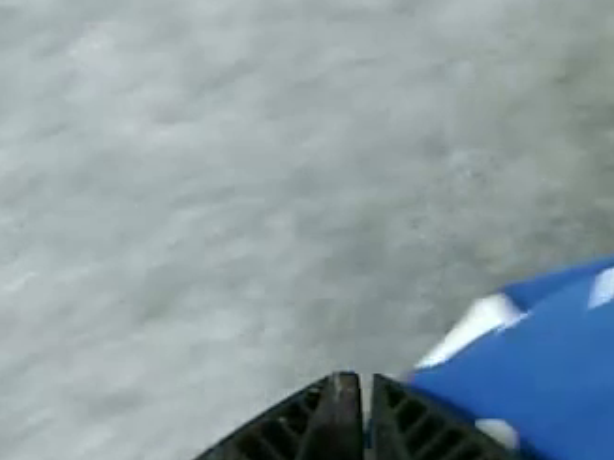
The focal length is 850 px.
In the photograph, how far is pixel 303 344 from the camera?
13.8 cm

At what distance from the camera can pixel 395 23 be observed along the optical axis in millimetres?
144

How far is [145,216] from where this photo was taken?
146 millimetres

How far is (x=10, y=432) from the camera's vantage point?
0.472ft

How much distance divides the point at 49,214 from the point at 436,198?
2.55 inches

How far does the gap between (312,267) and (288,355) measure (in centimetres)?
1.5

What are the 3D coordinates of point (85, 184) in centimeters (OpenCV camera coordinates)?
(-3.7, -0.7, 14.9)

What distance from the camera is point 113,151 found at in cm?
14.9

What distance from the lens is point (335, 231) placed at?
0.140 meters

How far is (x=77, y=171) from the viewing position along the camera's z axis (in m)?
0.149

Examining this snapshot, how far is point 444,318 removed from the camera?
0.135m

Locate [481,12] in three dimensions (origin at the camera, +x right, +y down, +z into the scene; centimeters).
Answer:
(2.9, -3.6, 14.2)

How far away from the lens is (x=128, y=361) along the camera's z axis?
14.2 centimetres

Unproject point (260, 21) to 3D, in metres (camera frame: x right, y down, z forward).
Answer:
(-0.008, -0.035, 0.148)

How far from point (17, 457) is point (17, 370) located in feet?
0.045

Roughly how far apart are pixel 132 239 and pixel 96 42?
3.5 centimetres

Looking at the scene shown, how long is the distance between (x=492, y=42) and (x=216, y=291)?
0.061 m

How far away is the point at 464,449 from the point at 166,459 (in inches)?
2.14
